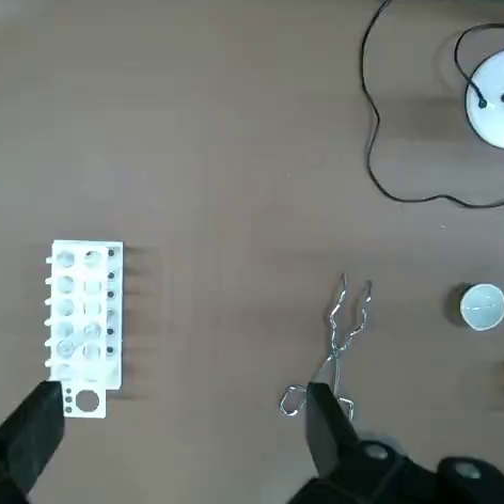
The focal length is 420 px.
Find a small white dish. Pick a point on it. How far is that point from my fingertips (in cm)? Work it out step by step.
Where the fingertips would meet: pixel (188, 388), depth ≈ 15.6 cm
Small white dish: pixel (482, 303), depth ≈ 59.2 cm
Ahead = object depth − fingertip depth = 59.2 − 15.6 = 43.6 cm
Right of the fingertips ≈ 40.0 cm
Down from the fingertips ≈ 2.2 cm
Total distance = √(ahead² + right² + down²) = √(43.6² + 40.0² + 2.2²) = 59.2 cm
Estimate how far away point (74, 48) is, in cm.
58.1
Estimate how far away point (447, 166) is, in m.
0.60
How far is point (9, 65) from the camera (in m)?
0.58
